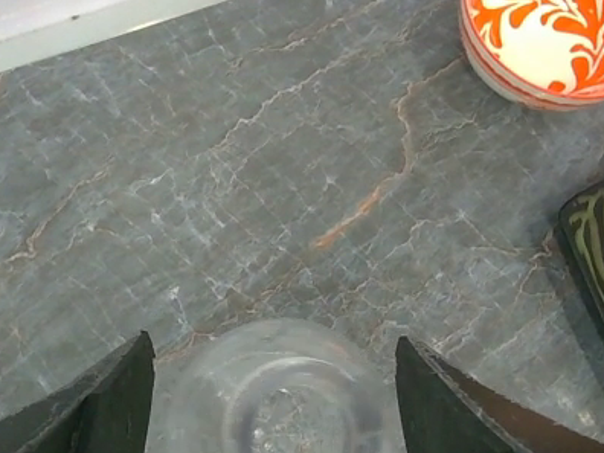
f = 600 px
(1) Determine whether pixel column 257, row 25 or pixel column 243, row 267 is closer to the camera.
Solution: Pixel column 243, row 267
(2) Is pixel column 20, row 110 at less than 67 centimeters from the camera?
Solution: Yes
(3) depth from camera for pixel column 58, row 49
Report lengths in centimeters.
Solution: 36.0 centimeters
(4) depth of pixel column 470, row 365
Report lengths in centimeters.
Solution: 32.3 centimeters
